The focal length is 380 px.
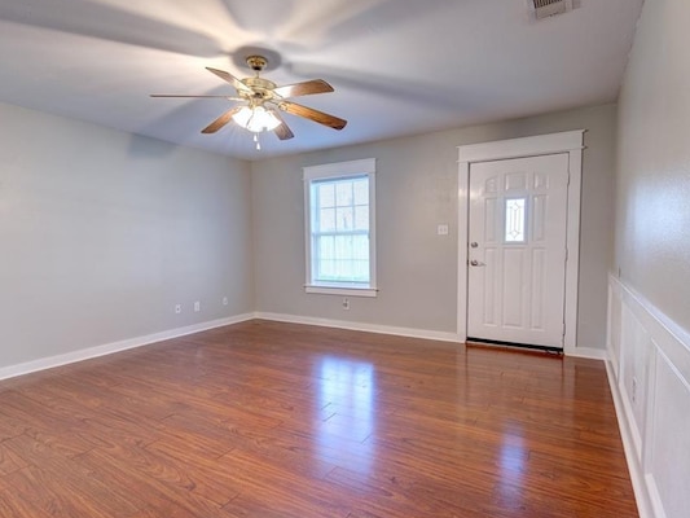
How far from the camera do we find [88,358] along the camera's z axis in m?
3.73

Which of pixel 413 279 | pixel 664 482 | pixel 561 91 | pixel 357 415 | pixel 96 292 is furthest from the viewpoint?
pixel 413 279

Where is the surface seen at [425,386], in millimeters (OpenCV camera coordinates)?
(610, 976, 2971)

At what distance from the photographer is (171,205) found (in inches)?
178

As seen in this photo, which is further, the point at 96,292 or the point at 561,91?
the point at 96,292

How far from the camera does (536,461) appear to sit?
1.97 m

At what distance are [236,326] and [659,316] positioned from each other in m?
4.56

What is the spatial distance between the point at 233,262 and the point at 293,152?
1.74 meters

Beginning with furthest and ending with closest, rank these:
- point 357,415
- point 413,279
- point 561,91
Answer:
point 413,279 → point 561,91 → point 357,415

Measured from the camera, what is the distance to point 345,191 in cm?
503

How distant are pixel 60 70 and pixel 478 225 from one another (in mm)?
3857

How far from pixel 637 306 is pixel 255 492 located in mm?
1998

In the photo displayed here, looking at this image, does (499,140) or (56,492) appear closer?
(56,492)

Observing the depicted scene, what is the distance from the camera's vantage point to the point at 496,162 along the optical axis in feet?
13.2

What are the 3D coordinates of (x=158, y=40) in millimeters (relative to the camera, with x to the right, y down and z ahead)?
(-1109, -1295, 2240)

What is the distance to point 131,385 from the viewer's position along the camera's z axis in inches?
119

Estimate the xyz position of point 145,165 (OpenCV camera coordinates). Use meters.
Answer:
(-2.24, -1.05, 4.23)

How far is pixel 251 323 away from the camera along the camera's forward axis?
539cm

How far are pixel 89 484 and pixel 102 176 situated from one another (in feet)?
10.1

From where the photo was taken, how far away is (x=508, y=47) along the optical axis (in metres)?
2.42

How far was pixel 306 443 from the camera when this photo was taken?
2145 millimetres

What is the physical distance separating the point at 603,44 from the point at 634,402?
2082 mm

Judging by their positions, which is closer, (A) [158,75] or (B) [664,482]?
(B) [664,482]
